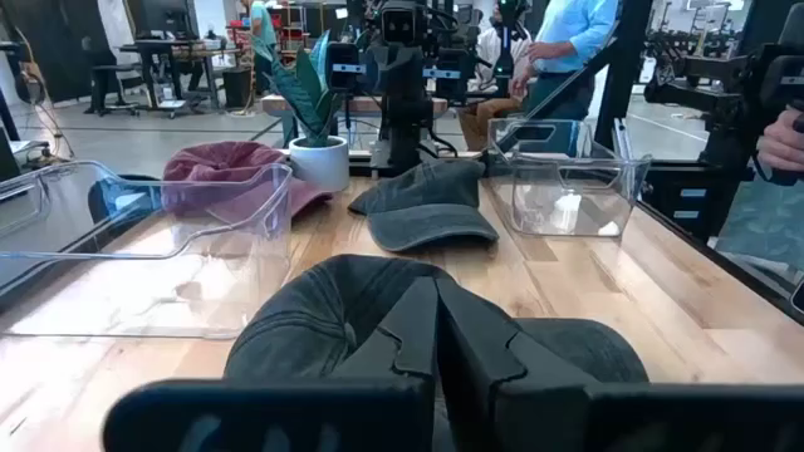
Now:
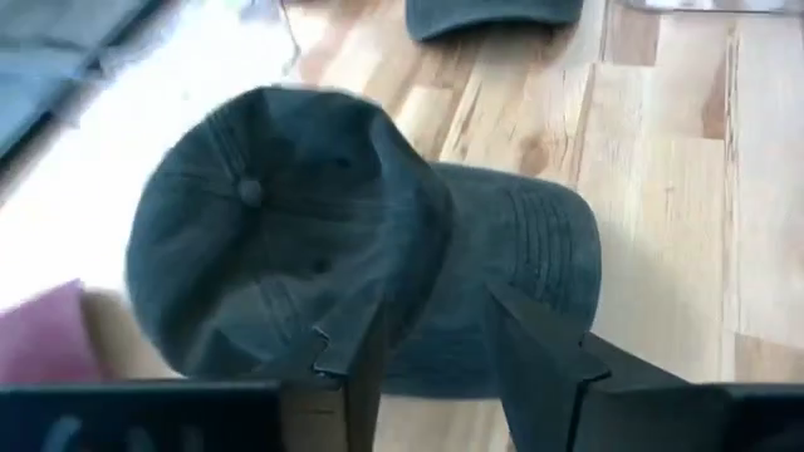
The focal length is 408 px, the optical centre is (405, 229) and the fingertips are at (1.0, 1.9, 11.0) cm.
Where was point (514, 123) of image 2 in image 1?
[497, 295]
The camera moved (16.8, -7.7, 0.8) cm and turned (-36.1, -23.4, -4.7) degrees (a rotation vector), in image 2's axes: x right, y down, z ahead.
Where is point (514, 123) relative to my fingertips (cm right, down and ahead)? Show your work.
Match in image 1: (497, 295)
Lens distortion: small
Corrected for the turn = (497, 295) rotated by (36.1, 23.4, 4.7) degrees = (738, 21)
Shift in x = 738 - 514 = 224 px
Pixels from centre = 738 - 405 = 333 px
Depth = (focal length × move right - pixels from centre × move ahead) / shift = (408 × 16.8 - 333 × 0.8) / 224 = (6854.4 - 266.4) / 224 = 6588 / 224 = 29.4 cm
Right of the camera = (x - centre x) × depth / focal length = (514 - 405) × 29.4 / 408 = 7.9 cm
Down from the camera = (y - centre y) × depth / focal length = (123 - 229) × 29.4 / 408 = -7.6 cm
Offset = (right, down, depth) - fingertips = (7.9, -7.6, 29.4) - (1.0, 1.9, 11.0) = (6.9, -9.5, 18.4) cm
Is that point where the fingertips would close? no
